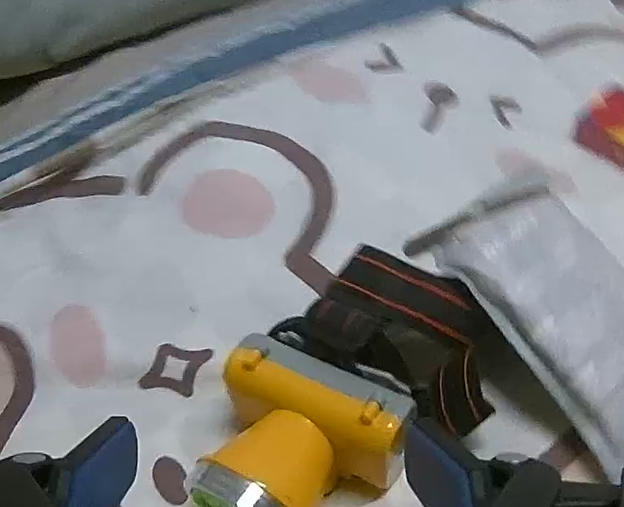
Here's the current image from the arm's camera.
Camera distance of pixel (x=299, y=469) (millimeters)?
Approx. 200 mm
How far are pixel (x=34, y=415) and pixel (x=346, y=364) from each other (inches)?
Approx. 5.9 in
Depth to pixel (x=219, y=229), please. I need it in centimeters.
Approx. 30.9 cm
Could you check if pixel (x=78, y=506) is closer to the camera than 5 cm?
No
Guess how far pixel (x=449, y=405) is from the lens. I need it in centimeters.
Approx. 22.2 cm
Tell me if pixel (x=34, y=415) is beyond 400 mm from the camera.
No
